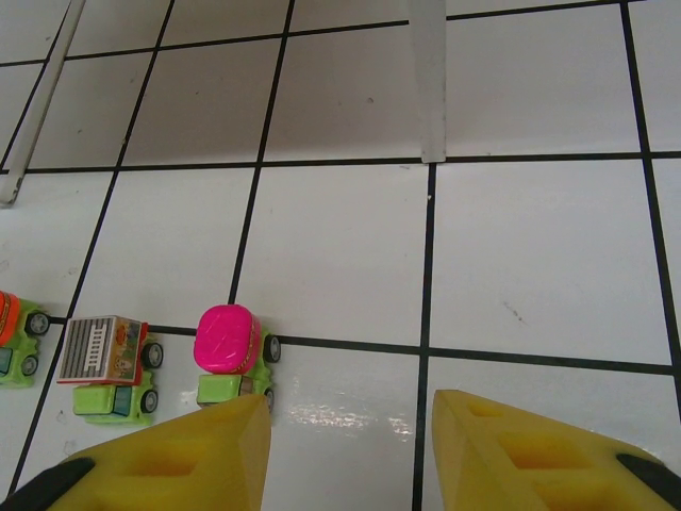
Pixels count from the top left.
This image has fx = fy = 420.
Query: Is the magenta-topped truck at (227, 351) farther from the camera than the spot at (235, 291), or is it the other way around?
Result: spot at (235, 291)
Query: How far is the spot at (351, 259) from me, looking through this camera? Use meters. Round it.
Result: 0.21
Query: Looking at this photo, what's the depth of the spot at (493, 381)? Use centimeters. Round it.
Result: 18
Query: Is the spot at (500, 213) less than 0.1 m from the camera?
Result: No
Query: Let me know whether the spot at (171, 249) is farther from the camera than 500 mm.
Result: No
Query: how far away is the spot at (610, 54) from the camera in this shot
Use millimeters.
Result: 221
